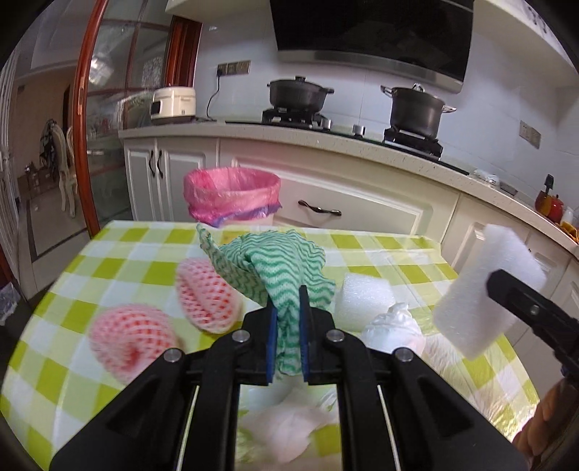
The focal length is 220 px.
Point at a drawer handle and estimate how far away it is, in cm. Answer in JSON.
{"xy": [302, 203], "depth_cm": 63.8}
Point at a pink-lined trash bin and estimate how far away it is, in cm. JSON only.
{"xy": [226, 195], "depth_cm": 44.8}
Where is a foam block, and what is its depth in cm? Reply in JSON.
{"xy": [362, 298], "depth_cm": 24.1}
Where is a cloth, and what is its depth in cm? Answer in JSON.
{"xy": [270, 262], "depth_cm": 11.3}
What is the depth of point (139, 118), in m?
1.09
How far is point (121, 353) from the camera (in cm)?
13.6
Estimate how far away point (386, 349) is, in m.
0.18
